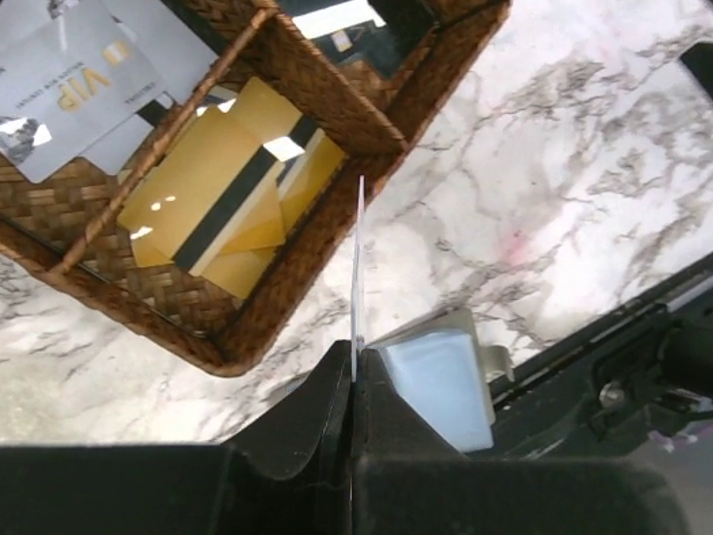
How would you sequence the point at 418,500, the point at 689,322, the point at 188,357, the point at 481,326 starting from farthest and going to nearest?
the point at 689,322 > the point at 481,326 > the point at 188,357 > the point at 418,500

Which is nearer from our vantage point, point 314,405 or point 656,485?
point 656,485

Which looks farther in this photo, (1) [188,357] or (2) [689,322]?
(2) [689,322]

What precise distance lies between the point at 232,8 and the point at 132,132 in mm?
85

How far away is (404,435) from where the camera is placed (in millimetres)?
82

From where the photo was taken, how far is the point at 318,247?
0.288 metres

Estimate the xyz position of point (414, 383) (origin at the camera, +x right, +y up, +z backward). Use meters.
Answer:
(0.042, -0.084, -0.379)

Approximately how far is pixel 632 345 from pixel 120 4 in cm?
47.6

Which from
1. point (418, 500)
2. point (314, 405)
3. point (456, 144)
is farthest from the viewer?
point (456, 144)

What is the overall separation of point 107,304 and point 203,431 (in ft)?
0.443

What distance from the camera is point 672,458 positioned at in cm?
53.7

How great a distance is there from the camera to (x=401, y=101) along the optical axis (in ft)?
1.124

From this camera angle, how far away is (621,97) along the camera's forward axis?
0.442 metres

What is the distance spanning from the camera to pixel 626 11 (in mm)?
432

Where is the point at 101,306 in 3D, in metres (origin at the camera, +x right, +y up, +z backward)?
(-0.109, -0.017, -0.229)

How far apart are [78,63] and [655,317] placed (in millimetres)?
503

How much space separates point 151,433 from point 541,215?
32.5 centimetres

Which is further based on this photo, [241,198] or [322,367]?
[241,198]

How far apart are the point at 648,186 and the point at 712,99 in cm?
21.0

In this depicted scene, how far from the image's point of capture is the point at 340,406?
0.097m

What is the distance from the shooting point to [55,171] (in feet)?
0.928

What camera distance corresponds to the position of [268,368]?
1.144ft

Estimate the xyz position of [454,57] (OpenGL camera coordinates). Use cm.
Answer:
(5.6, 12.0, -30.9)
